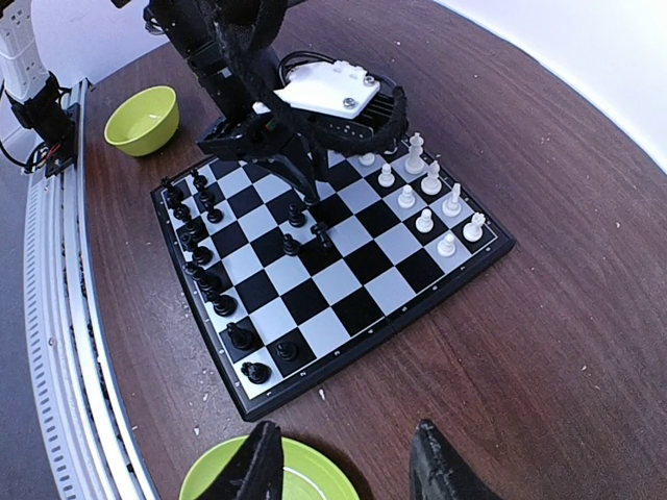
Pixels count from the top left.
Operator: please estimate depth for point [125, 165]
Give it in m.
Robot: Estimated at 0.426 meters.
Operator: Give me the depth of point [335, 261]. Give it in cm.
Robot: Close to 30.7 centimeters.
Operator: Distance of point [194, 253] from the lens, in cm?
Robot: I'd say 31.7 centimeters.
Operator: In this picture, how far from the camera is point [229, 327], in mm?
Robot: About 275 millimeters from the camera.
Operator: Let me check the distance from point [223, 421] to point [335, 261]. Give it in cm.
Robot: About 17.0 centimeters apart.
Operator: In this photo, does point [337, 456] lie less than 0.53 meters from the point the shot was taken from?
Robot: yes
